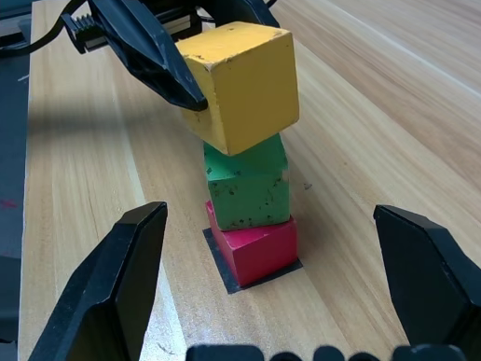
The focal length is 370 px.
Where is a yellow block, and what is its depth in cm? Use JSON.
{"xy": [240, 62], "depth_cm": 13.8}
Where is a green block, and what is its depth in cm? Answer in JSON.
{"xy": [248, 182], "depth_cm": 17.8}
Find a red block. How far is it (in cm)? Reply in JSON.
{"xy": [254, 252], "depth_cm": 20.4}
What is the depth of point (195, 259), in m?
0.24
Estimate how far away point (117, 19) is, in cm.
16.5
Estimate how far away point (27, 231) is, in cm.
27.0
